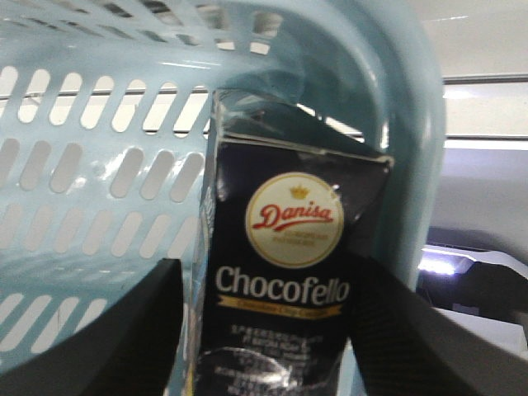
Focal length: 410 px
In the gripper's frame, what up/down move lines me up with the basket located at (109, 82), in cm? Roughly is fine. up 4 cm
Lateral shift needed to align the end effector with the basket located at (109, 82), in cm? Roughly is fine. left 8 cm
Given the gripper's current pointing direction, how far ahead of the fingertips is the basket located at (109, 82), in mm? ~119 mm
